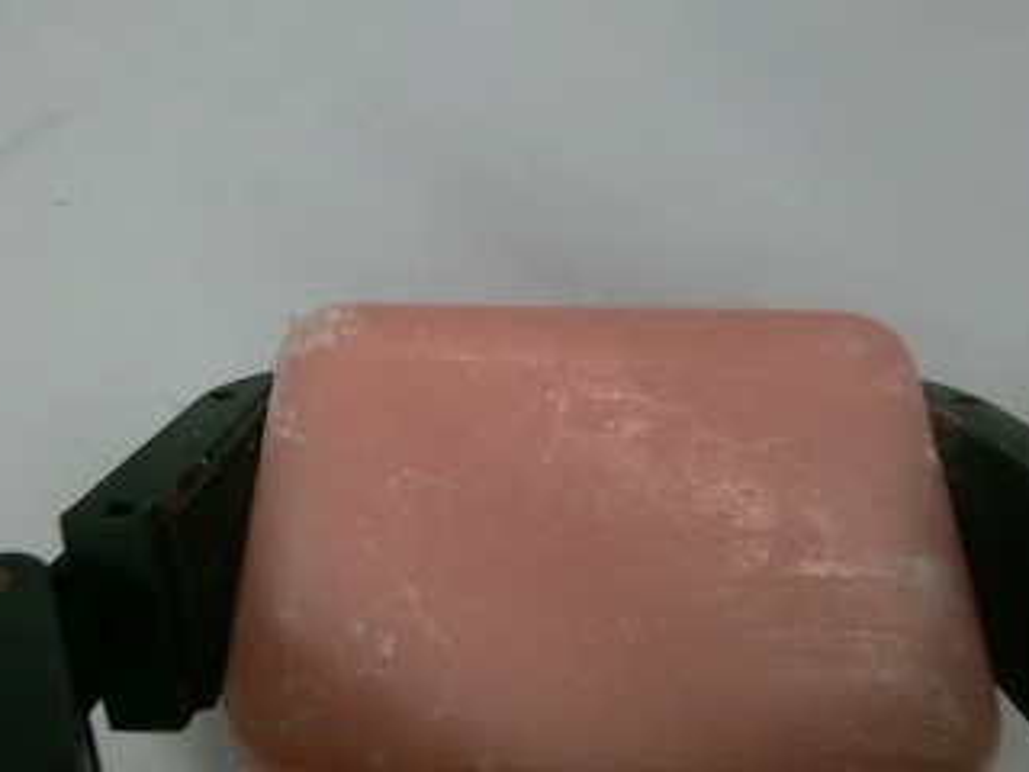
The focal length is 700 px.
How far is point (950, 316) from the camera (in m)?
0.12
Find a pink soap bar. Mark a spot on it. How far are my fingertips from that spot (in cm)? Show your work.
Where the fingertips would meet: at (578, 426), depth ≈ 11.2 cm
Pink soap bar: at (606, 561), depth ≈ 6.7 cm
Ahead = object depth - fingertip depth = 6.7 - 11.2 = -4.5 cm
Right of the fingertips ≈ -0.1 cm
Down from the fingertips ≈ 1.0 cm
Straight-line distance = √(ahead² + right² + down²) = √((-4.5)² + (-0.1)² + 1.0²) = 4.6 cm
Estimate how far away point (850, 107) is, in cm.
13.5
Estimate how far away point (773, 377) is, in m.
0.07
